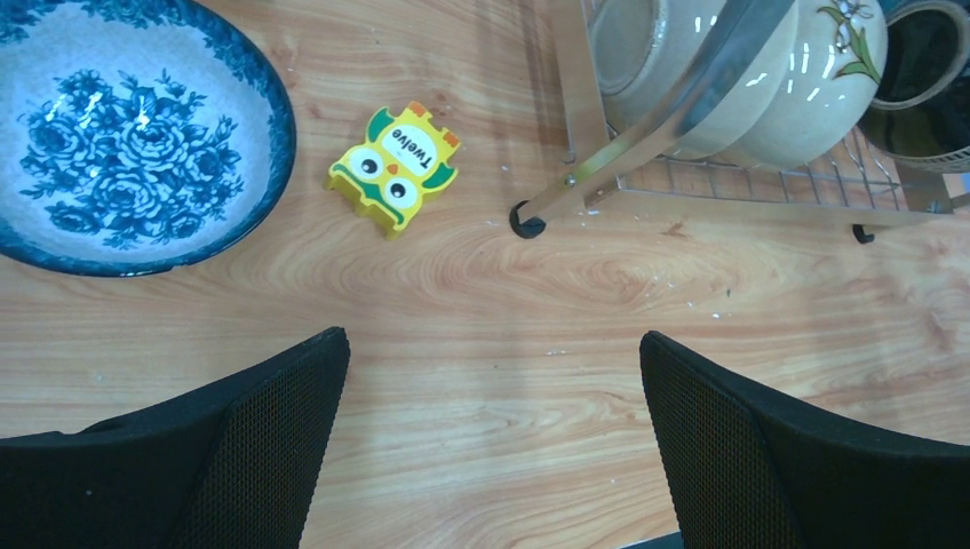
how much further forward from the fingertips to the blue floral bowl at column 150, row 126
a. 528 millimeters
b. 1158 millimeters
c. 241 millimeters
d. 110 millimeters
d. 110 millimeters
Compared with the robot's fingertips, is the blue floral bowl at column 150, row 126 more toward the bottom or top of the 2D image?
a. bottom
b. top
b. top
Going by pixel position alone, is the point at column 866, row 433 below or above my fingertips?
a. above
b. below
b. below
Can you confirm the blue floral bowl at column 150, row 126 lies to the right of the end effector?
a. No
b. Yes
a. No
